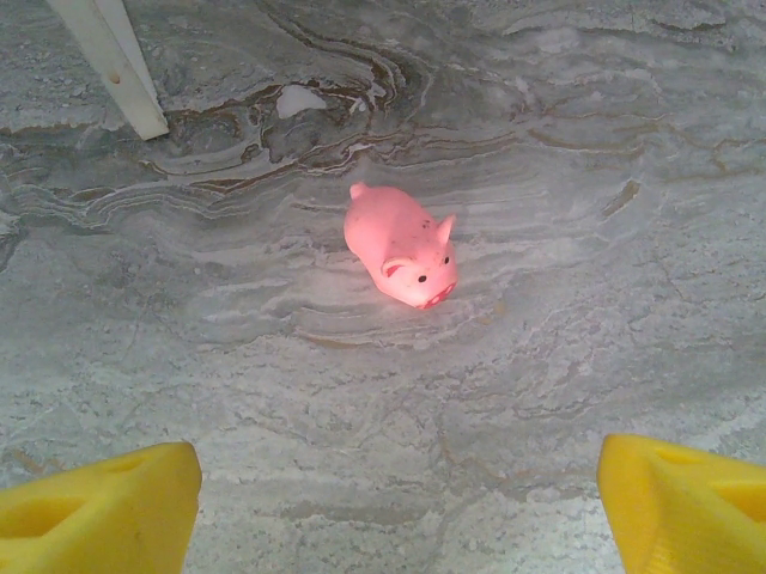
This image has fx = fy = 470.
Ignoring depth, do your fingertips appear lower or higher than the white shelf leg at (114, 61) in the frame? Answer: Lower.
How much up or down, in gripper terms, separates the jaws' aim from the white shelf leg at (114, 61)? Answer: Up 7 centimetres.
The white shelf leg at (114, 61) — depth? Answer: Approximately 16 centimetres.
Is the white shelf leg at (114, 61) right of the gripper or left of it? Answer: Left.
